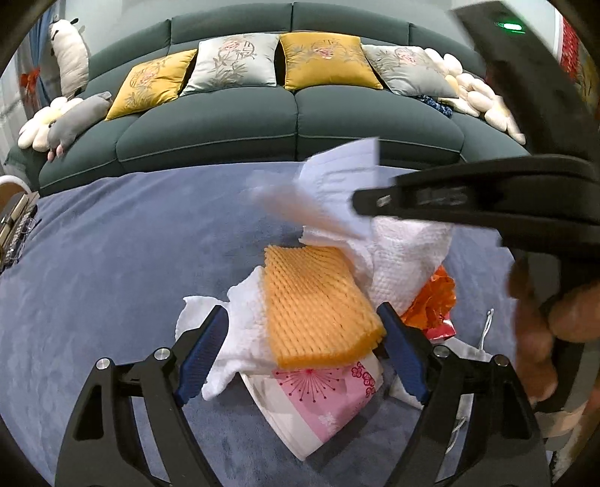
Query: In image pixels, stepping by dx = x of the orange wrapper minus x of the pink flowered packet @ (307,405) moves you which way, right or left?
Result: right
Query: In a horizontally flipped copy of this photo, which side would the orange sponge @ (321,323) be on compared with the orange wrapper, left or right?
Result: right
Query: With a dark bar growing down from the image's top, would the pink flowered packet @ (307,405) stay uncovered longer than the orange wrapper?
Result: yes
